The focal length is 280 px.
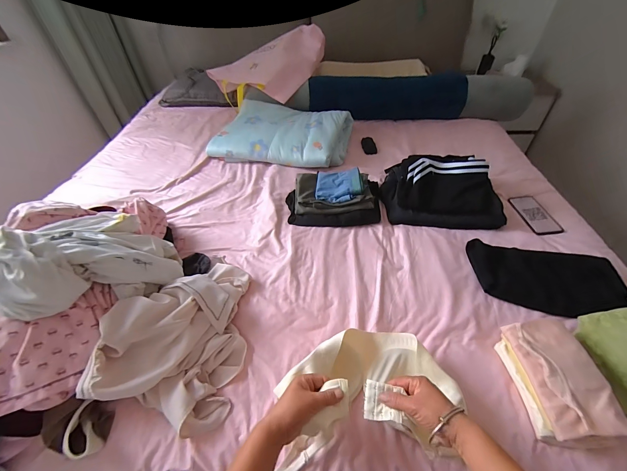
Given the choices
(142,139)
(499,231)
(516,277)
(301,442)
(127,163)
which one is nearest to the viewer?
(301,442)

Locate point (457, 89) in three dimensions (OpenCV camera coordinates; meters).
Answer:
(0.622, -0.632, 1.231)

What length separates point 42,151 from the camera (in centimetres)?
147.0

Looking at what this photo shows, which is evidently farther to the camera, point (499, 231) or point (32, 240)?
point (499, 231)

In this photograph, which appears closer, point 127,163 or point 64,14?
point 127,163

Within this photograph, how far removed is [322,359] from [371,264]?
0.987 feet

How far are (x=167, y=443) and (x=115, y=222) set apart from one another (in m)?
0.455

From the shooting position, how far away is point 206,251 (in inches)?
30.87

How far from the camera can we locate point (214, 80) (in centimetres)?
139.5

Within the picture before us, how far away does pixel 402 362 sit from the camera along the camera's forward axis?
1.746ft

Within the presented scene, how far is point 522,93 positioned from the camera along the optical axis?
124.9 cm

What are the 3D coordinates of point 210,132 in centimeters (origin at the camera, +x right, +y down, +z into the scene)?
(-48.0, -48.0, 132.3)

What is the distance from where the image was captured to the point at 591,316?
22.60 inches

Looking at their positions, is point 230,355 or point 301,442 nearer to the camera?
point 301,442

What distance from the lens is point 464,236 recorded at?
811 mm

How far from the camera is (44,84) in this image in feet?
4.625

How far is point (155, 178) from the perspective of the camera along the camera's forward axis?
3.503 feet

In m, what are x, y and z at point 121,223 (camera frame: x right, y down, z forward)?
(-0.428, -0.026, 0.636)

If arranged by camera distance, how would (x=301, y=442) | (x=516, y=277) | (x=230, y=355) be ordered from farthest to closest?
1. (x=516, y=277)
2. (x=230, y=355)
3. (x=301, y=442)

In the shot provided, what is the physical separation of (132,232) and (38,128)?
1330 millimetres

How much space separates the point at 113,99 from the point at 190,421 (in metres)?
1.939

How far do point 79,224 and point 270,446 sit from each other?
59.2 centimetres

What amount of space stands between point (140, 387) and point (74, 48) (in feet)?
5.840
